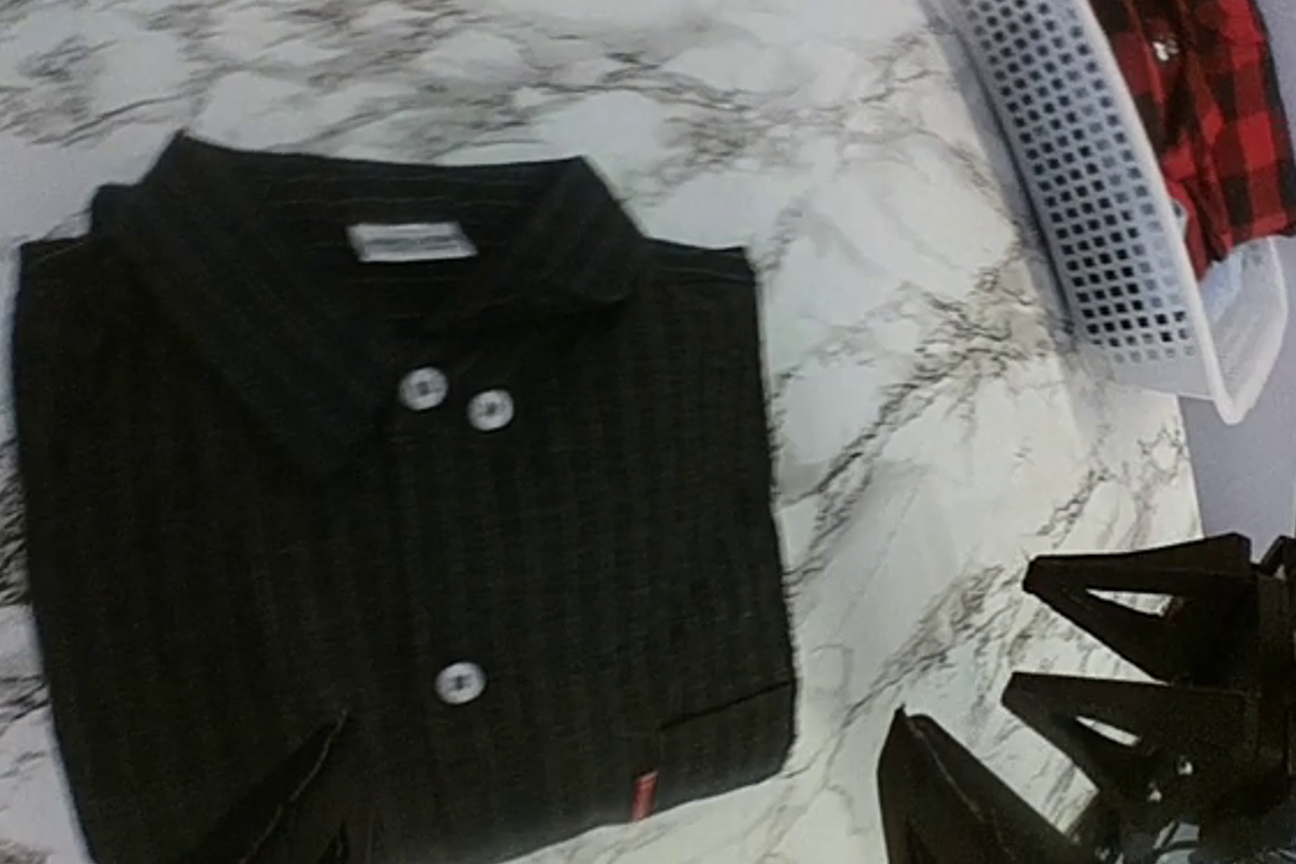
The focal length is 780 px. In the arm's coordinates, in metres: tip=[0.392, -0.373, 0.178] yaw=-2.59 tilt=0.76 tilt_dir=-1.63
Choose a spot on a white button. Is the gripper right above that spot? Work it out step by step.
White button: at (458, 682)
Going straight down, the gripper lands at: (413, 625)
Gap right in the picture ≈ 0.012 m
Gap up in the picture ≈ -0.017 m
Picture right, in the arm's axes = (cos(yaw), sin(yaw)) = (cos(-2.59), sin(-2.59)) = (-0.852, -0.524)
Picture up, in the arm's axes = (-sin(yaw), cos(yaw)) = (0.524, -0.852)
Move = gap right × picture right + gap up × picture up = 0.012 × (-0.852, -0.524) + (-0.017) × (0.524, -0.852) = (-0.019, 0.008) m
Target = tip + move = (0.392, -0.373) + (-0.019, 0.008) = (0.373, -0.365) m
Length of the move = √((-0.019)² + 0.008²) = 0.021 m
Lined up (within 0.02 m)? 0.021 ≥ 0.02, so no
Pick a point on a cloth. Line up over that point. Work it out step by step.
Cloth: at (444, 495)
Going straight down, the gripper lands at: (413, 625)
Gap right in the picture ≈ 0.010 m
Gap up in the picture ≈ 0.037 m
Picture right, in the arm's axes = (cos(yaw), sin(yaw)) = (cos(-2.59), sin(-2.59)) = (-0.852, -0.524)
Picture up, in the arm's axes = (-sin(yaw), cos(yaw)) = (0.524, -0.852)
Move = gap right × picture right + gap up × picture up = 0.010 × (-0.852, -0.524) + 0.037 × (0.524, -0.852) = (0.011, -0.037) m
Target = tip + move = (0.392, -0.373) + (0.011, -0.037) = (0.403, -0.410) m
Length of the move = √(0.011² + (-0.037)²) = 0.039 m
Lined up already (within 0.02 m)? 0.039 ≥ 0.02, so no
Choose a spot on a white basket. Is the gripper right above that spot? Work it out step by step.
White basket: at (1167, 333)
Going straight down, the gripper lands at: (413, 625)
Gap right in the picture ≈ 0.399 m
Gap up in the picture ≈ 0.109 m
Picture right, in the arm's axes = (cos(yaw), sin(yaw)) = (cos(-2.59), sin(-2.59)) = (-0.852, -0.524)
Picture up, in the arm's axes = (-sin(yaw), cos(yaw)) = (0.524, -0.852)
Move = gap right × picture right + gap up × picture up = 0.399 × (-0.852, -0.524) + 0.109 × (0.524, -0.852) = (-0.283, -0.302) m
Target = tip + move = (0.392, -0.373) + (-0.283, -0.302) = (0.109, -0.675) m
Length of the move = √((-0.283)² + (-0.302)²) = 0.414 m
Lined up (within 0.02 m)? 0.414 ≥ 0.02, so no
